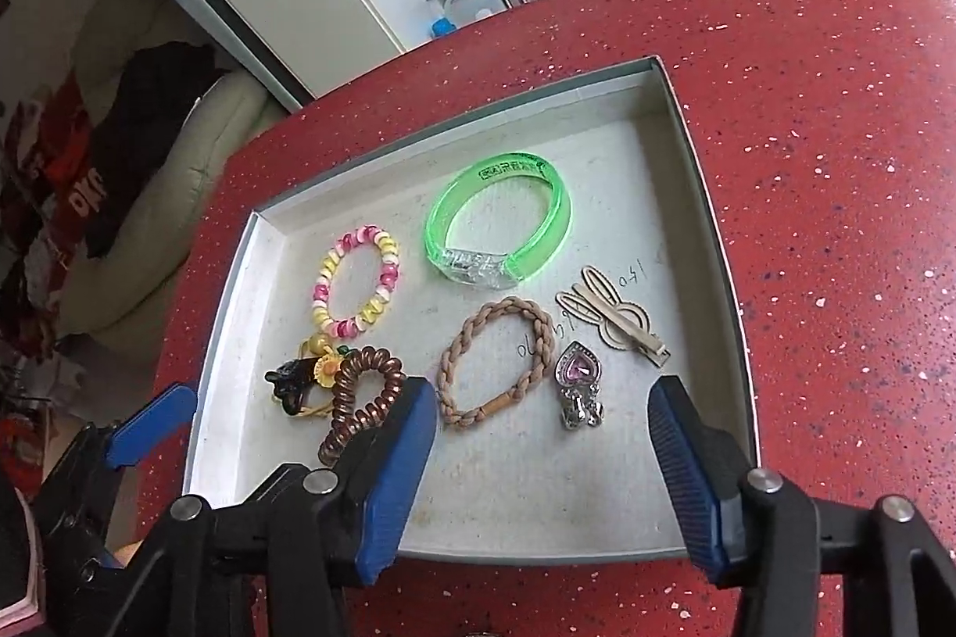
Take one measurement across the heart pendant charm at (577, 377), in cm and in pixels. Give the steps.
True span ≈ 3.3 cm
Endpoints: (572, 342), (585, 425)
Span in the image = √((585 - 572)² + (425 - 342)²) = 84 px
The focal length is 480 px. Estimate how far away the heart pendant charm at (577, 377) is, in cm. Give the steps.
Distance = focal length × true span / span in the image = 480 × 3.3 / 84 = 18.9 cm
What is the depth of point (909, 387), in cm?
13.2
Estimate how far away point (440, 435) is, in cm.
19.4
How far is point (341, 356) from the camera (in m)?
0.227
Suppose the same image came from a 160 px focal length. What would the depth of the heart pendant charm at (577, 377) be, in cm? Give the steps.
Distance = focal length × true span / span in the image = 160 × 3.3 / 84 = 6.3 cm
